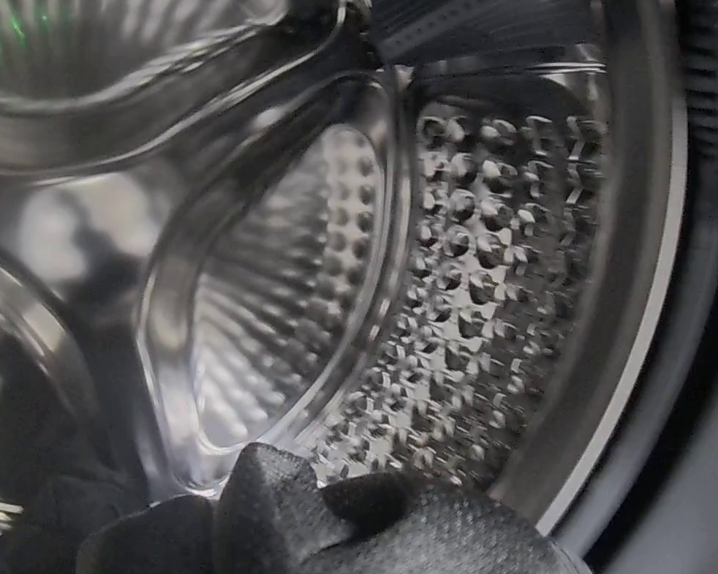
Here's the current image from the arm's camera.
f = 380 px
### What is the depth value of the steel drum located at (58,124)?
157 mm.

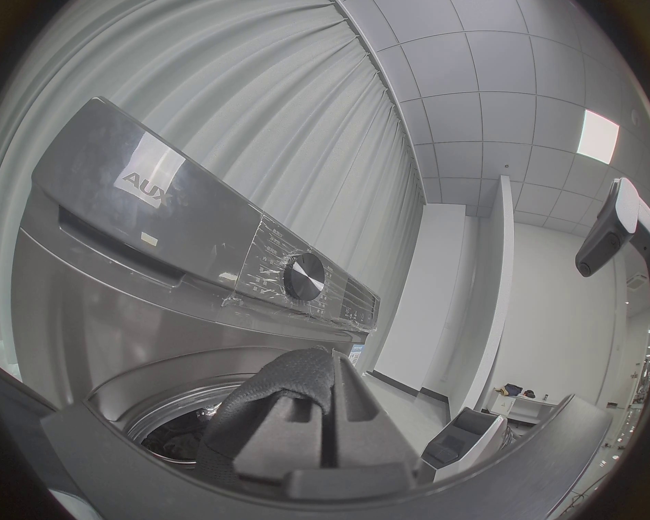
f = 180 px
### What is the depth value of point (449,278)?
2238 mm.

